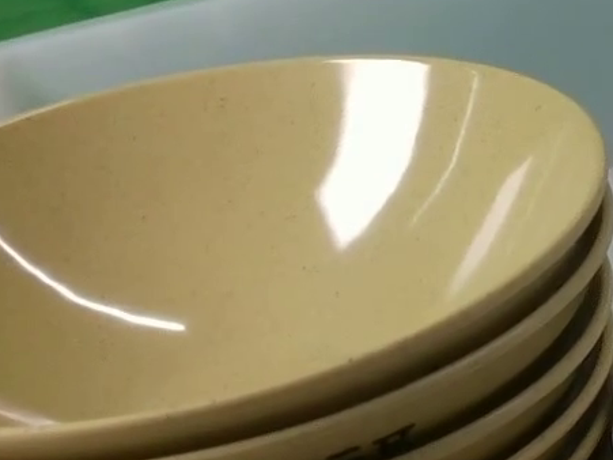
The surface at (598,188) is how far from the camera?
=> 29.6 cm
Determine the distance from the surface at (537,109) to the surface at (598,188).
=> 7.0 cm
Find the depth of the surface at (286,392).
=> 24.4 cm
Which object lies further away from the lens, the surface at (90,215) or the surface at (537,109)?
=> the surface at (90,215)
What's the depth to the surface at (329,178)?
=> 41.9 cm
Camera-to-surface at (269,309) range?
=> 40.5 cm
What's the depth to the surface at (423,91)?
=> 40.8 cm
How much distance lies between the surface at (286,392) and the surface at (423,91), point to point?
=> 18.6 cm
